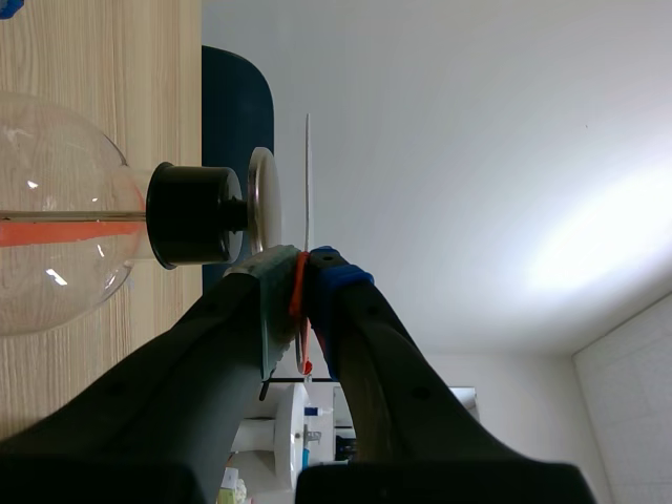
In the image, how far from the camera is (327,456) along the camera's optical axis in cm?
242.1

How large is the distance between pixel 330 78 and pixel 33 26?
2.928 ft

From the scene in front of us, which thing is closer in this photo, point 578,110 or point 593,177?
point 578,110

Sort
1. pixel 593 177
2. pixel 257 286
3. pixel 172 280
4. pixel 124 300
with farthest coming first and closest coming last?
pixel 593 177
pixel 172 280
pixel 124 300
pixel 257 286

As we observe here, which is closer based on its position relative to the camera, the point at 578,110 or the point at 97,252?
the point at 97,252

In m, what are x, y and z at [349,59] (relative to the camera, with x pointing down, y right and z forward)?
(-0.478, 0.017, 1.026)

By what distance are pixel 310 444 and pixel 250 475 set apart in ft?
1.236

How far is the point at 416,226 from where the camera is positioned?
5.169 feet

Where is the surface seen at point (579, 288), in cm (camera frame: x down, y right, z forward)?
(18.2, 111.7, 191.9)

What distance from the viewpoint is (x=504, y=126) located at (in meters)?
1.180

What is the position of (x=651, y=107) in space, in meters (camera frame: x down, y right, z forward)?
(-0.391, 0.851, 1.114)

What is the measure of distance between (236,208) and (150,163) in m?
0.305

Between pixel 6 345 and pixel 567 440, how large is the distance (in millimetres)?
2847

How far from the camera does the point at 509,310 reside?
212.3cm

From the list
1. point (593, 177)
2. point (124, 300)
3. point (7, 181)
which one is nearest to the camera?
point (7, 181)

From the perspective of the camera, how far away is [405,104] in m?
1.131

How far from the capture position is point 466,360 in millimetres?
2654

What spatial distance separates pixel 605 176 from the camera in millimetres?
1332

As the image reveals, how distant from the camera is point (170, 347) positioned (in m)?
0.074

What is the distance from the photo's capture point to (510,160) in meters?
1.287

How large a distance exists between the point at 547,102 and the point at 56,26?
1.156 metres

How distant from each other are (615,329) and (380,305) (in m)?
2.678

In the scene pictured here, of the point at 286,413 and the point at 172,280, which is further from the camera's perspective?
the point at 286,413
